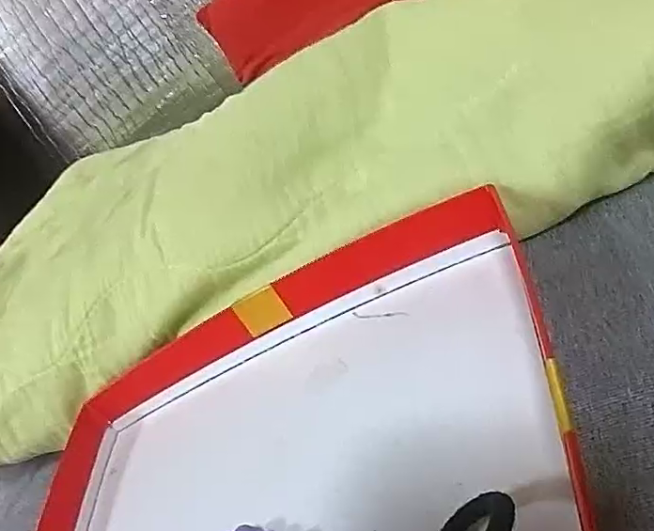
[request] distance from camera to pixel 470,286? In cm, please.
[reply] 22.8 cm
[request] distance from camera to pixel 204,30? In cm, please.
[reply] 81.0 cm
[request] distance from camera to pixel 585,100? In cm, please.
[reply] 21.7 cm
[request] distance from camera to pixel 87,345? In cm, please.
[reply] 31.3 cm
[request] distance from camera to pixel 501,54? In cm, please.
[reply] 25.3 cm
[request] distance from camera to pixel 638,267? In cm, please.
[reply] 19.3 cm
